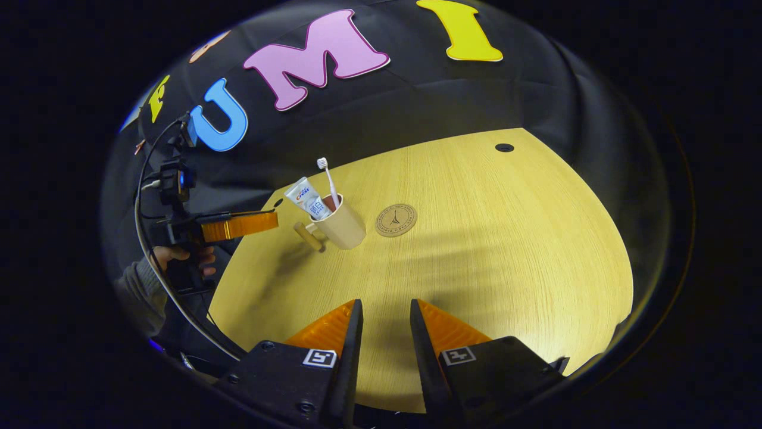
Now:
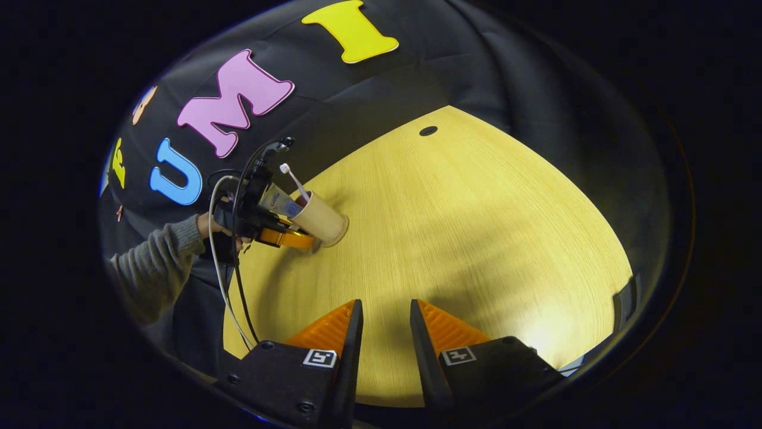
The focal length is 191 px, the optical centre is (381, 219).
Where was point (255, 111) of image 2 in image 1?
[337, 72]
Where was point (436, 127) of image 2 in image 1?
[512, 146]
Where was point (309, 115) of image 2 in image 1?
[393, 94]
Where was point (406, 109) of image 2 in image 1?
[485, 119]
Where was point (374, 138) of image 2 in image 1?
[446, 136]
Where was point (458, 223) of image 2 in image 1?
[532, 242]
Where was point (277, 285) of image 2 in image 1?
[308, 262]
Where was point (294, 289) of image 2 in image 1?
[333, 271]
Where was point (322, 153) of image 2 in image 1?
[389, 136]
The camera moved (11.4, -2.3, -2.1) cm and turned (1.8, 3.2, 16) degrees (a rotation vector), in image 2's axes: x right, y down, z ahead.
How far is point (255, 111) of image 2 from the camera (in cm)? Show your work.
Match in image 1: (337, 72)
Lens distortion: too large to triangulate
Depth by eye ≈ 37.7 cm
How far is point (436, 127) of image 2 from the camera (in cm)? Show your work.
Match in image 1: (512, 146)
Lens distortion: too large to triangulate
Depth by eye ≈ 45.7 cm
